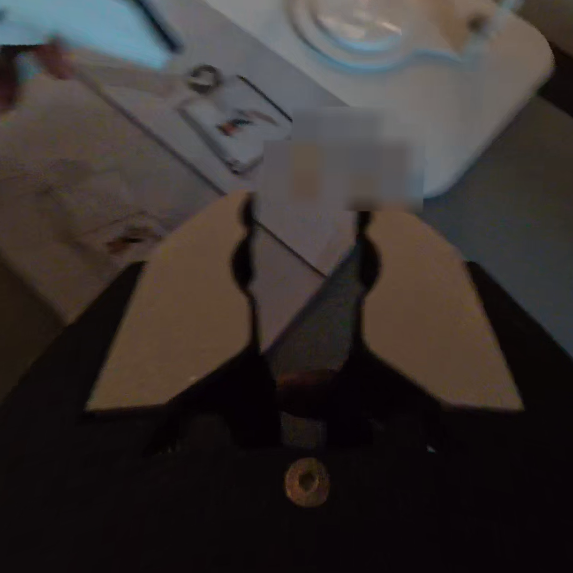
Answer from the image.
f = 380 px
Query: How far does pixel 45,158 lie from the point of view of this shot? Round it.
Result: 19 centimeters
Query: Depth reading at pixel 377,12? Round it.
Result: 20 centimeters
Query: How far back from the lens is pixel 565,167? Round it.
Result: 20 centimeters
